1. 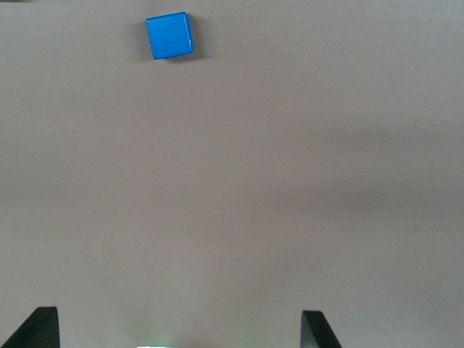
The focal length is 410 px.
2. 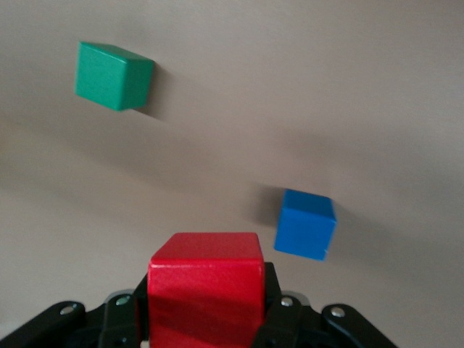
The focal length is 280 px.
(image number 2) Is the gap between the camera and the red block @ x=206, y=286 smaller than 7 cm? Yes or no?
no
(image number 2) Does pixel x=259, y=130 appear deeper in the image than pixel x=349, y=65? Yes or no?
yes
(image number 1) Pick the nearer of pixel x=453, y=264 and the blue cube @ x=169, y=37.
the blue cube @ x=169, y=37
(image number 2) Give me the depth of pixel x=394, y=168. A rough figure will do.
about 27 cm
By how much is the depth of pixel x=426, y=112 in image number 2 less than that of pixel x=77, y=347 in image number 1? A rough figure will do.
47 cm
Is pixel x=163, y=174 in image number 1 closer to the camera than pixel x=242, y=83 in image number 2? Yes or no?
no
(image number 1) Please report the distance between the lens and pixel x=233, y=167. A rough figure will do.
about 61 cm
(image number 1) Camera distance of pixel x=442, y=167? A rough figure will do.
about 63 cm
